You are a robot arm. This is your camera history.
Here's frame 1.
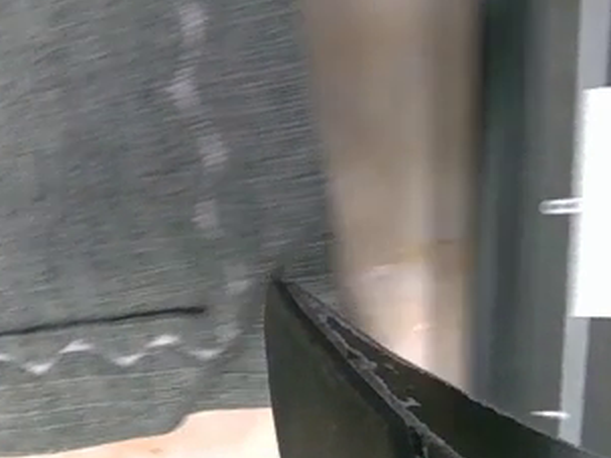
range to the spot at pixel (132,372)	0.180 metres
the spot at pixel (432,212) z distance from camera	0.163 metres
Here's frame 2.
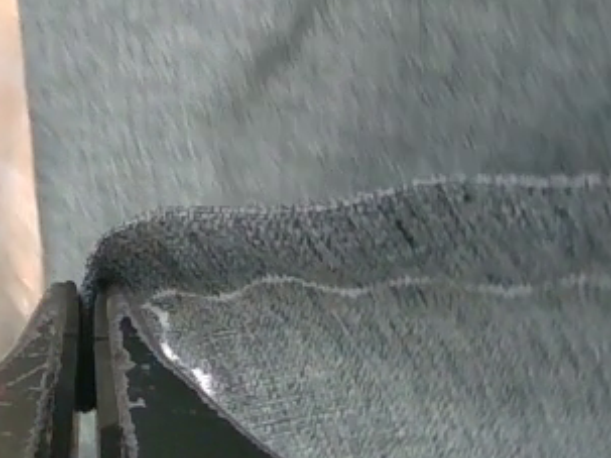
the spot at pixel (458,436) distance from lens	0.189 metres
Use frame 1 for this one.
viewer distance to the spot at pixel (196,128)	0.160 metres
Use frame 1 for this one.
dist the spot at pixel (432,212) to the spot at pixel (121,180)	0.057 metres
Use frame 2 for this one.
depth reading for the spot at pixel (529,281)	0.169 metres
